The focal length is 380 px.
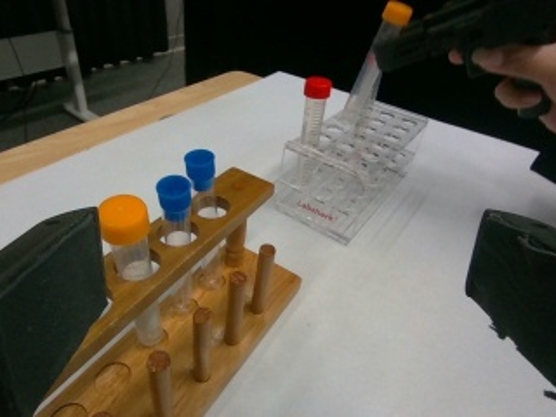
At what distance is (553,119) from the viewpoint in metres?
0.32

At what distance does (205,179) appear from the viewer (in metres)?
0.20

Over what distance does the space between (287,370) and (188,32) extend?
1.49 m

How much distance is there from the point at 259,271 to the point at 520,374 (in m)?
0.19

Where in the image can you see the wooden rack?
[230, 285]

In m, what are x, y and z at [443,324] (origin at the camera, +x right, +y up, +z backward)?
(0.121, -0.085, -0.286)

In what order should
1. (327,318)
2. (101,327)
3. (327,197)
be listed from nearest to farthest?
(101,327), (327,318), (327,197)

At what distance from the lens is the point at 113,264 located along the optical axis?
7.07 inches

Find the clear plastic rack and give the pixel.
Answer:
(357, 169)

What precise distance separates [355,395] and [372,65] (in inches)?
11.80

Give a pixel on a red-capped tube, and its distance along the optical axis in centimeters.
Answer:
[313,108], 30.4 centimeters

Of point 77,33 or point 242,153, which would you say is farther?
point 77,33

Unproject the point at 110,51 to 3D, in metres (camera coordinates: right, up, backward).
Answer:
(-1.033, 0.969, -2.244)

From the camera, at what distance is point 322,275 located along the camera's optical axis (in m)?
0.31

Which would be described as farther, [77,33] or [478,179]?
[77,33]

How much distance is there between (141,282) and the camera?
17.4cm

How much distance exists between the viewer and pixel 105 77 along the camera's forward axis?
7.273ft

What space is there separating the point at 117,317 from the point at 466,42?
0.29 metres

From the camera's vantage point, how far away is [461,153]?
1.672 ft

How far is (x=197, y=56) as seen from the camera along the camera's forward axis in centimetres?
149.4
